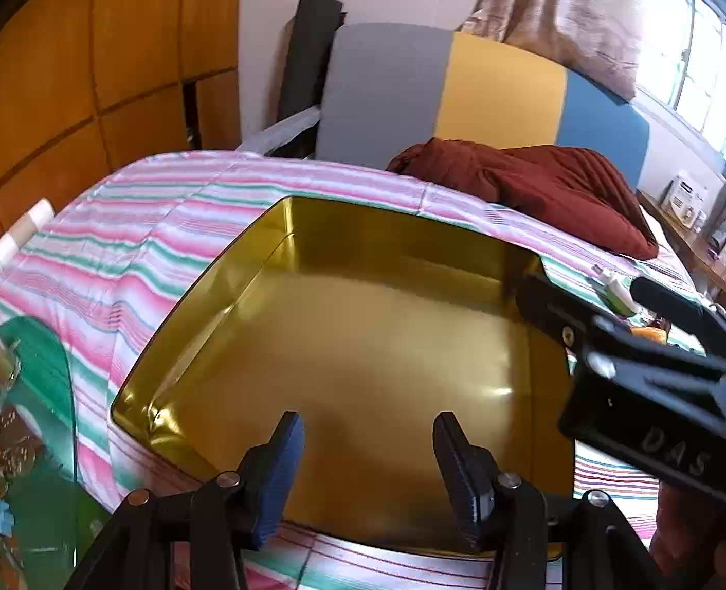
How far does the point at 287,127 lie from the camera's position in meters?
0.75

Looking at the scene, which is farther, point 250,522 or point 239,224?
point 239,224

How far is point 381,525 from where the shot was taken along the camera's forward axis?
0.487 feet

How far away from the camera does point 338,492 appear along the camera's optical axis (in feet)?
0.53

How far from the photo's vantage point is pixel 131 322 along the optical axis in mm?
230

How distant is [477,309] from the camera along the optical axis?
0.28 m

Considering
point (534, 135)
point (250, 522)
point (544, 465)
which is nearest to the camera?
point (250, 522)

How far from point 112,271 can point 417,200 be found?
40.9 centimetres

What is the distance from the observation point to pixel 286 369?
8.73 inches

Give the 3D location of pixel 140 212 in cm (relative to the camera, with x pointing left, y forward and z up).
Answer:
(34.7, 39.4, 14.1)

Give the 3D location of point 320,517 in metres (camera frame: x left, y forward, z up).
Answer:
(0.026, 0.150, -0.129)

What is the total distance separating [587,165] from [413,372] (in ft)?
2.07

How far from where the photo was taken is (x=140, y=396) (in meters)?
0.16

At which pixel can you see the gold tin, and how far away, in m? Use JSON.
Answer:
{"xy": [375, 335], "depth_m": 0.251}

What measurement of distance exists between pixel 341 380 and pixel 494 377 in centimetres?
12.0

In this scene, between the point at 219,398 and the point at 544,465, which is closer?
the point at 544,465

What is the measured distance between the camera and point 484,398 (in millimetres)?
214
